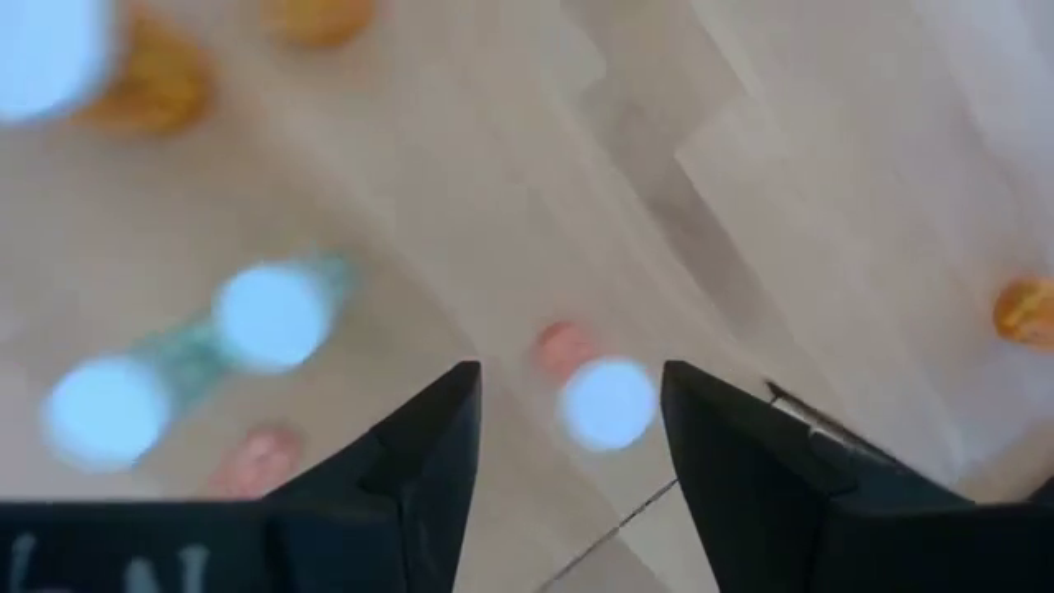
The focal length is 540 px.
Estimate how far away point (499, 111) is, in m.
0.193
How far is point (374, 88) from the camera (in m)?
0.185
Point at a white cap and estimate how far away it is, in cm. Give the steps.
Pixel: (107, 406)
Opposite edges: (67, 373), (145, 451)
Apparent span = √((145 - 67)² + (451 - 373)²) = 110 px
True span ≈ 2.6 cm
Distance = focal length × true span / apparent span = 540 × 2.6 / 110 = 12.8 cm
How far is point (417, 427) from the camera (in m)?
0.073
